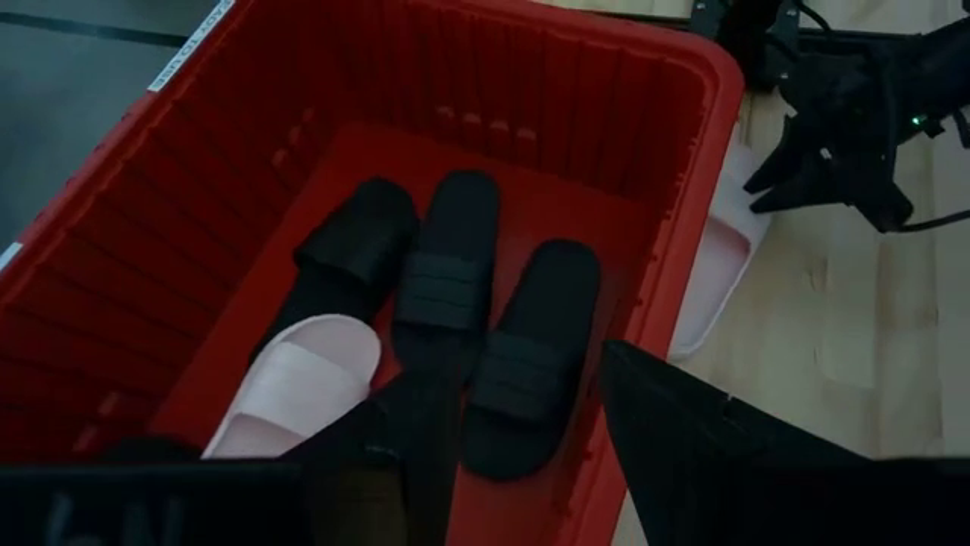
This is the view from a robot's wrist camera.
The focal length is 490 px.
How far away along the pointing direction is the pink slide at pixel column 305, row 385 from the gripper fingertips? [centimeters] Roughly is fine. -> 24 cm.
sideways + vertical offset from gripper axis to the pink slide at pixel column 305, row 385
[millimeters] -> Left by 157 mm and down by 158 mm.
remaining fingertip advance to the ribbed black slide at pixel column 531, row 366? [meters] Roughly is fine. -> 0.27 m.
